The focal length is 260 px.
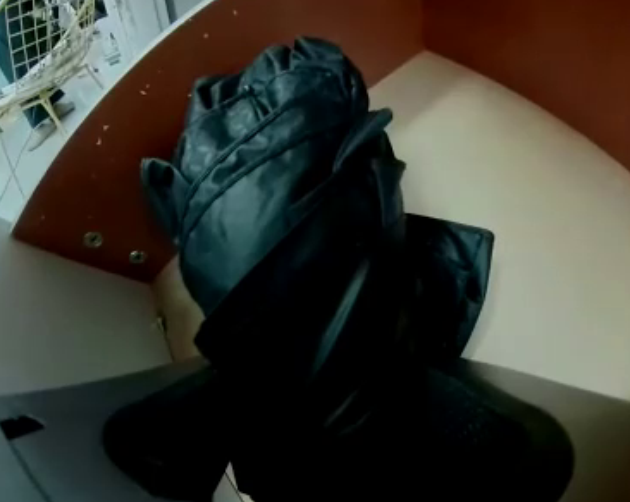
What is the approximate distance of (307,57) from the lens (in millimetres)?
84

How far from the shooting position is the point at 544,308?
0.314ft

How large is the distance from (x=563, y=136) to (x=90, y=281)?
0.288 meters

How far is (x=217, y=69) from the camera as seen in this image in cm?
10.0

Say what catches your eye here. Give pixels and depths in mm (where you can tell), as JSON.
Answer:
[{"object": "black folded umbrella", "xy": [279, 181], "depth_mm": 70}, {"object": "open drawer", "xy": [580, 248]}]

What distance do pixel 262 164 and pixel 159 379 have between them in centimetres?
6.6

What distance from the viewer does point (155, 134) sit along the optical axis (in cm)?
10.7

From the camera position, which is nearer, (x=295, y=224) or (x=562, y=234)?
(x=295, y=224)

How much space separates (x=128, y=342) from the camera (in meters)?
0.126

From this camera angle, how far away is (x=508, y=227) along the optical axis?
0.110 meters

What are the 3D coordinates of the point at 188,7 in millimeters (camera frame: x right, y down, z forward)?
(-202, -371, 286)

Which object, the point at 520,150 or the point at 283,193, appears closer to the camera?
the point at 283,193

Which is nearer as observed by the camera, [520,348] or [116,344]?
[520,348]

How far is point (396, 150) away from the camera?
140mm

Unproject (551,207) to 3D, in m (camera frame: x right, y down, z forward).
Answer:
(0.120, -0.020, 0.103)

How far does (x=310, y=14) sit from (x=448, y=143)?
10.2 cm

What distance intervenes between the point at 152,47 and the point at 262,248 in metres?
0.097

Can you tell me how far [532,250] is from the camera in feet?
0.339
